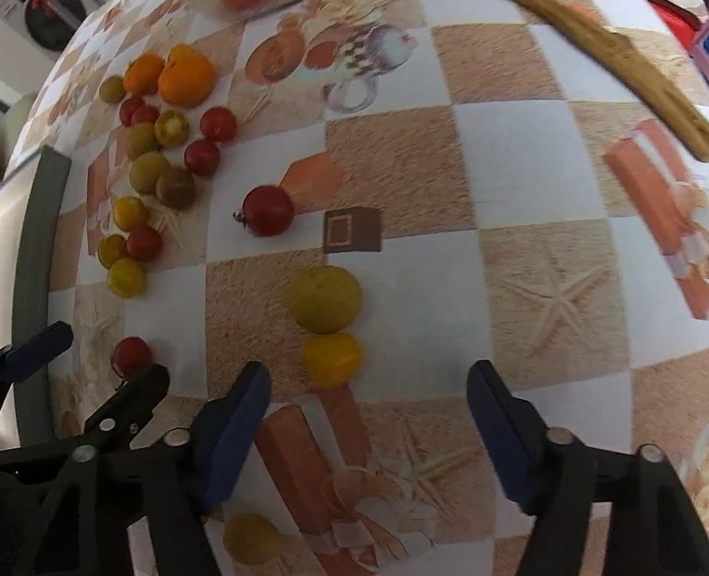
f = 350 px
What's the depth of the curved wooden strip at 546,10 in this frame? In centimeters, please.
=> Estimated at 13.4cm.
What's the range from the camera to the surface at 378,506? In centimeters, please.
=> Estimated at 12.4cm.
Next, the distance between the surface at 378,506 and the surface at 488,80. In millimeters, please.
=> Roughly 207mm in a straight line.
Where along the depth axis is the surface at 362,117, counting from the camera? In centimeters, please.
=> It's about 15.7cm away.
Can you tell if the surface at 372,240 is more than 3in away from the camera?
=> yes
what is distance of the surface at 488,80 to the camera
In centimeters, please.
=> It's roughly 14.6cm from the lens.
